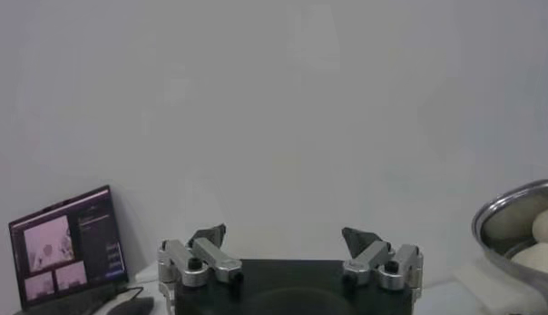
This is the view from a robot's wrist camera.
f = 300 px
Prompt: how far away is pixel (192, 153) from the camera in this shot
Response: 72.8 cm.

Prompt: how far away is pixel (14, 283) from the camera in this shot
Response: 86.1 cm.

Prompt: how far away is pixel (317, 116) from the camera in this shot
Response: 65.7 cm.

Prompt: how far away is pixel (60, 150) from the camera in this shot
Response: 80.7 cm.

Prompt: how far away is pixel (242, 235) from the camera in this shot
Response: 72.0 cm.

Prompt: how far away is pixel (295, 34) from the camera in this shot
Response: 65.1 cm.

